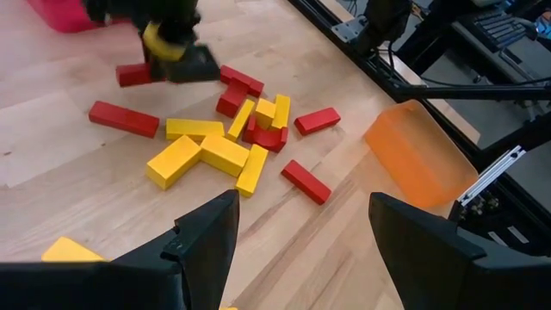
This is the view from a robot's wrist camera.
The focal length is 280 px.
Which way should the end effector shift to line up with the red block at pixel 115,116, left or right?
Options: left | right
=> left
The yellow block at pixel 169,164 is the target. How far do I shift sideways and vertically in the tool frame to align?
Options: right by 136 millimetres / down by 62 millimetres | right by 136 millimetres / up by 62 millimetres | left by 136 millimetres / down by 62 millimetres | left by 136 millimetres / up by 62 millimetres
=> left by 136 millimetres / down by 62 millimetres
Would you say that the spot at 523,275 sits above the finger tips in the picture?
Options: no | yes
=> no
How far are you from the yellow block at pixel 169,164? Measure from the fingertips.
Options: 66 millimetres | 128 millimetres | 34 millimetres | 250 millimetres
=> 250 millimetres
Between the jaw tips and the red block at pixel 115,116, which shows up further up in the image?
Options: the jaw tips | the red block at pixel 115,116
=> the red block at pixel 115,116
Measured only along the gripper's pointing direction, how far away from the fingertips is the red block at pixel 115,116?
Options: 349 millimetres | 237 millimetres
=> 237 millimetres
